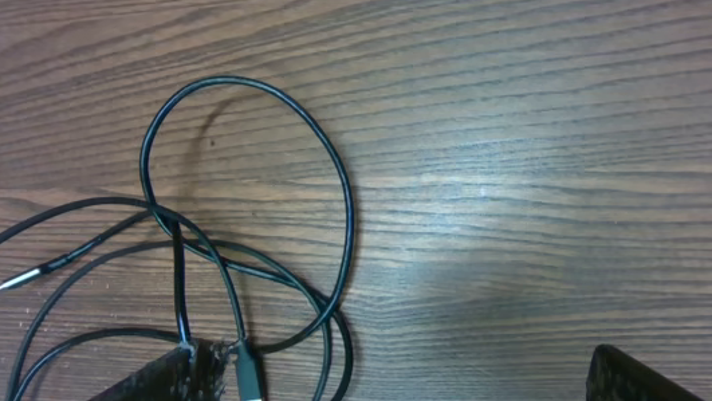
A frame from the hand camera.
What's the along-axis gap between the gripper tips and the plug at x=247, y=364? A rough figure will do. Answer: Estimated 5 inches.
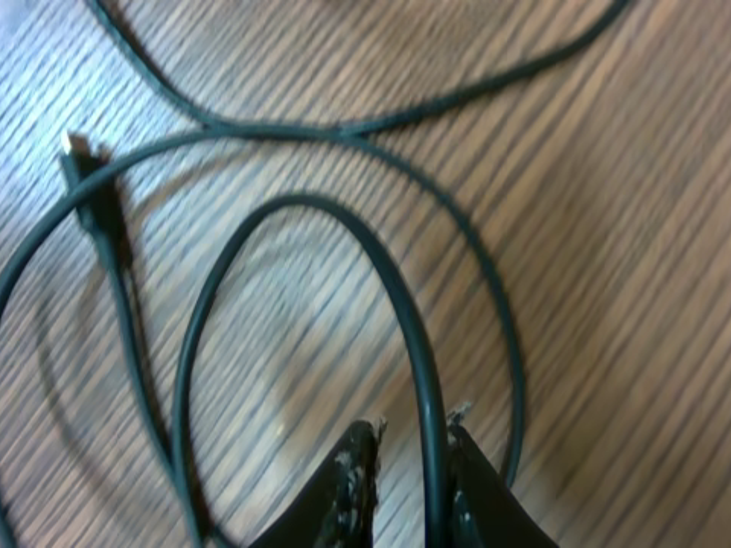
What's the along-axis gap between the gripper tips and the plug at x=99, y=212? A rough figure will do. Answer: Estimated 3 inches.
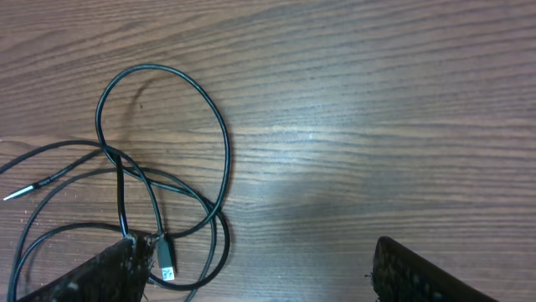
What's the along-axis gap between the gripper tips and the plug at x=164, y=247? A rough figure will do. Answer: Estimated 5 inches.
